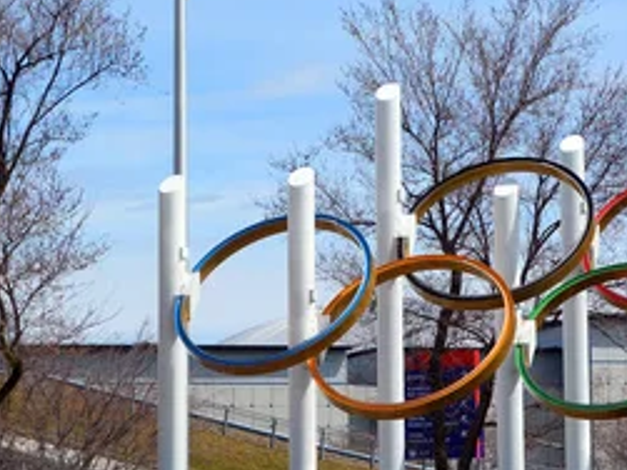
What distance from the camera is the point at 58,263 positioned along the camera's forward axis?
2928cm

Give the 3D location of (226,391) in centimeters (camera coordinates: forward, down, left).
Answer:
(6516, 557, 311)

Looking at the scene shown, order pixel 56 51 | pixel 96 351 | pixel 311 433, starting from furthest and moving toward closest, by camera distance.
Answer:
1. pixel 96 351
2. pixel 56 51
3. pixel 311 433

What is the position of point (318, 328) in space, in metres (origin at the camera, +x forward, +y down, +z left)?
(20.40, 1.05, -0.06)

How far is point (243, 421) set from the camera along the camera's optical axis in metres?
56.8

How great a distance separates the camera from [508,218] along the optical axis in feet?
68.3

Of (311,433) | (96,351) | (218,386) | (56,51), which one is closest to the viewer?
(311,433)

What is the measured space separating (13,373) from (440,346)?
24.6ft

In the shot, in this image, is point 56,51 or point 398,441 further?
point 56,51

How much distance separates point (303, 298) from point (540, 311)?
2722 millimetres

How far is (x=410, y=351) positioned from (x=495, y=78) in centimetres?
561

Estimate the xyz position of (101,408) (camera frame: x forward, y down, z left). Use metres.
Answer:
(39.83, 3.77, 4.60)

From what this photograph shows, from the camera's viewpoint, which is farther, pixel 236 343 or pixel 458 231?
pixel 236 343

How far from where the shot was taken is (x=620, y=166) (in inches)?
1257

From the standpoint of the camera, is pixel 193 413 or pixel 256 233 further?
pixel 193 413

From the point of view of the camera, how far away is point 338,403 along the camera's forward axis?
1963cm

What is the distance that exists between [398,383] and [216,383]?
45092mm

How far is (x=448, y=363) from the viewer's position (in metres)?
32.0

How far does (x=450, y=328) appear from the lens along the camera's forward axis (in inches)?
1283

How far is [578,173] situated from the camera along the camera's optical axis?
20964 mm

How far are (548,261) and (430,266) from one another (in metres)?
12.0

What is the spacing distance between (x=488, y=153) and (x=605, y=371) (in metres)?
38.7

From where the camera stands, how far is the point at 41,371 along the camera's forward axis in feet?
124
